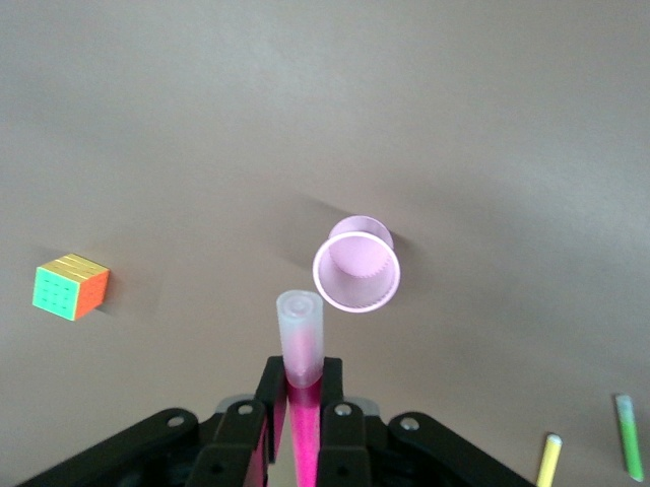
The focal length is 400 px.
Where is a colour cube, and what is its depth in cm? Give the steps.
Location: (71, 283)
Edges: (57, 315), (81, 257)
Apparent size = √((81 − 57)² + (315 − 257)²) = 63 px
True size ≈ 8.4 cm
Distance from the camera = focal length × true size ÷ apparent size = 400 × 8.4 ÷ 63 = 53.3 cm
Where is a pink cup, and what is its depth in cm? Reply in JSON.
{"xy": [355, 264], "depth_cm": 50.5}
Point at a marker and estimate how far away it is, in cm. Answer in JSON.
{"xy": [299, 306], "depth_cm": 13.9}
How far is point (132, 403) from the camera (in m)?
0.625
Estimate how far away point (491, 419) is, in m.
0.552
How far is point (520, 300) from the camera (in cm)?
49.7
